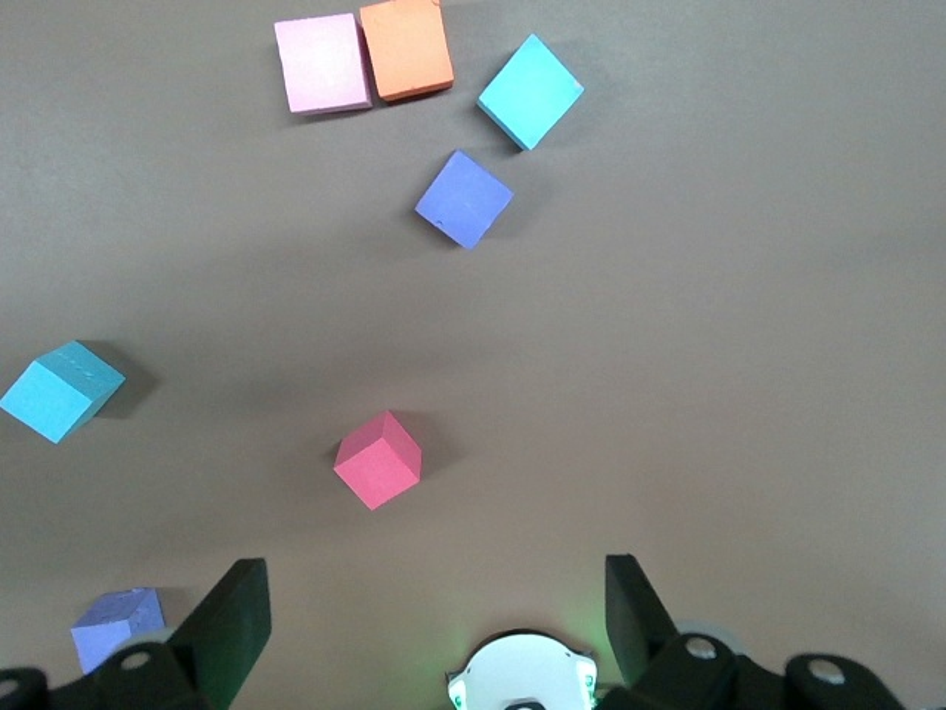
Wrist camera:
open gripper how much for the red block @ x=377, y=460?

7.7 cm

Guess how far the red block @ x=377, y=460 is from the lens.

54.4 cm

